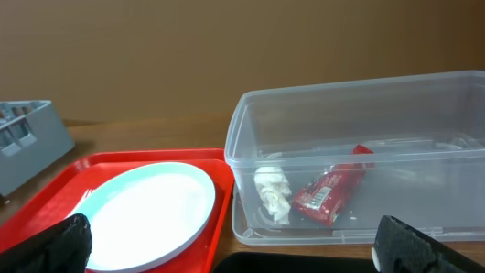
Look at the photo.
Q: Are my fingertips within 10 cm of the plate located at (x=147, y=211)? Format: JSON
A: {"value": false}
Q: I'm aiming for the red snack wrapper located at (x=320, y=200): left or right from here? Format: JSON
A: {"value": "right"}
